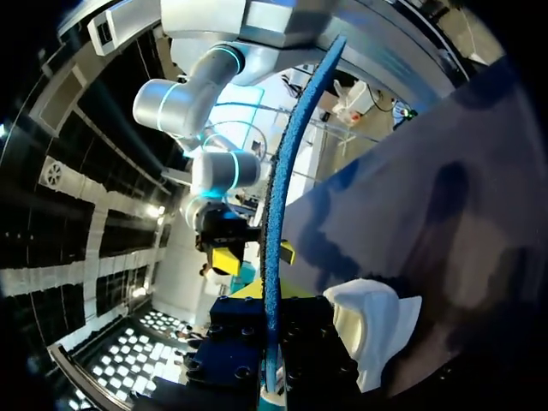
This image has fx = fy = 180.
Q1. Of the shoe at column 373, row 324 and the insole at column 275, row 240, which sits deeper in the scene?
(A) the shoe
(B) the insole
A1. (A)

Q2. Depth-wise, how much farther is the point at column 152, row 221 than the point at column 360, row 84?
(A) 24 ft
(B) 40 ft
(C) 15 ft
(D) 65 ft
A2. (C)

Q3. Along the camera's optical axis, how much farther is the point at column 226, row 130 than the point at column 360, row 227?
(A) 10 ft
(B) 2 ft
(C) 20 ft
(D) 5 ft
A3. (D)

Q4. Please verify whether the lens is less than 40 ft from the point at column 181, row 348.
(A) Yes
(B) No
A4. (A)

